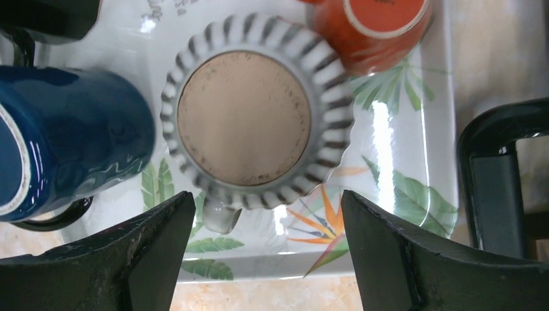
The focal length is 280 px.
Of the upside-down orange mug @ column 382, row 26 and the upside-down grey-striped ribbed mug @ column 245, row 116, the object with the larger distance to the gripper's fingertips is the upside-down orange mug.
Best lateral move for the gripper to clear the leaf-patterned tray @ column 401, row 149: left.
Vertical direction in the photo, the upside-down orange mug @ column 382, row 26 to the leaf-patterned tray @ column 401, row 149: down.
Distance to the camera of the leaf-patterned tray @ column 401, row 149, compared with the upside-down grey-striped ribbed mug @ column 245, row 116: farther.
